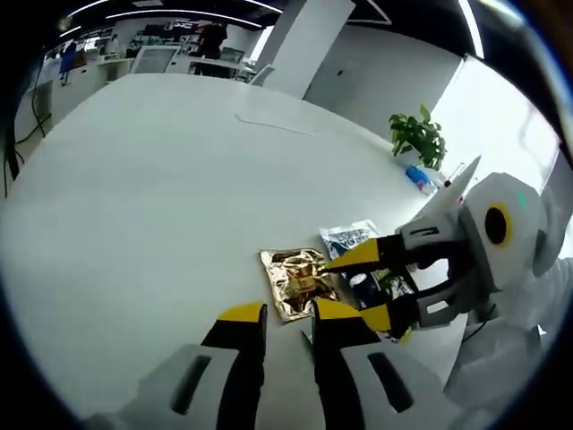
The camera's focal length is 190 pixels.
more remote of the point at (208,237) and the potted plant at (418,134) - the potted plant at (418,134)
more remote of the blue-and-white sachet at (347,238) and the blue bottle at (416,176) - the blue bottle
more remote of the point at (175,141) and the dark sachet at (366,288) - the point at (175,141)
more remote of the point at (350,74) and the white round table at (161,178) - the point at (350,74)
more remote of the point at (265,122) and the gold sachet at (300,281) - the point at (265,122)
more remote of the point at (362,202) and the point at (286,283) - the point at (362,202)
